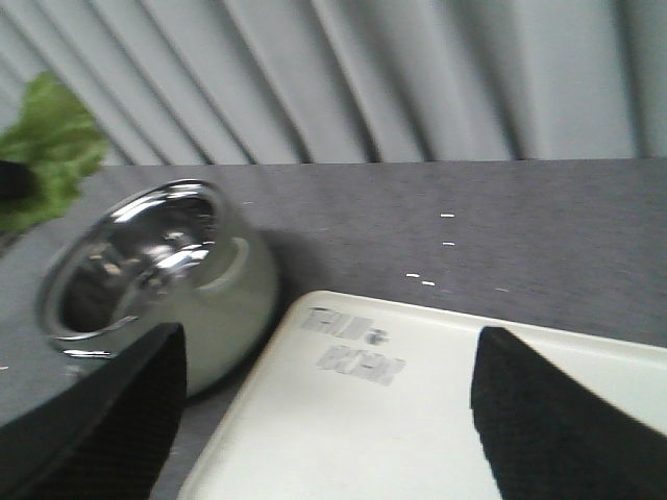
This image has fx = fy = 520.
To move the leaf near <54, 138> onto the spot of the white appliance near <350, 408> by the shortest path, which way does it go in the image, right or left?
Right
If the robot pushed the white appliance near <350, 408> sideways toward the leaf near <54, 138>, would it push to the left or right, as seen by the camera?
Left
